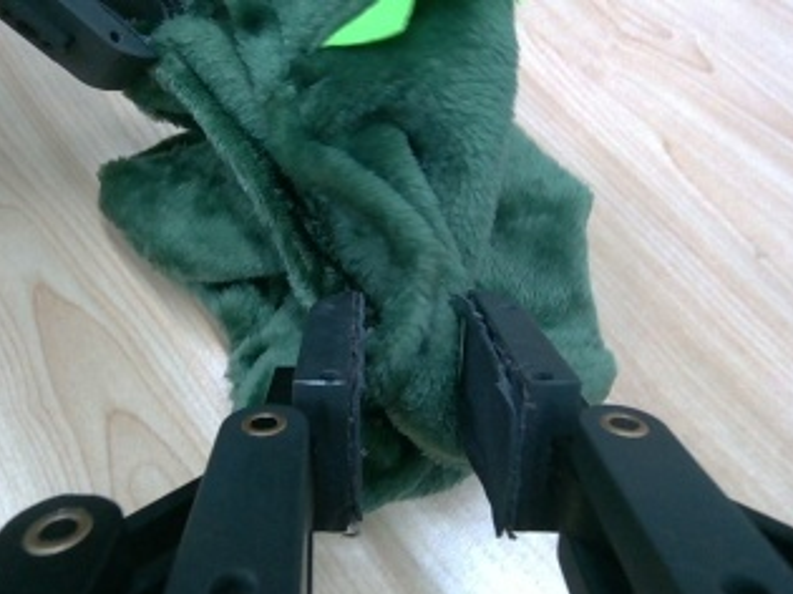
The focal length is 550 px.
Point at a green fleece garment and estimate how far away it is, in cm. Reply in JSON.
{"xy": [351, 174], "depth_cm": 12.6}
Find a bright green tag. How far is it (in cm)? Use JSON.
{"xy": [383, 26], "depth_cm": 12.8}
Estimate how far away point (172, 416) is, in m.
0.169
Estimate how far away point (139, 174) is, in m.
0.176
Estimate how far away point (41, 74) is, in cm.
23.6
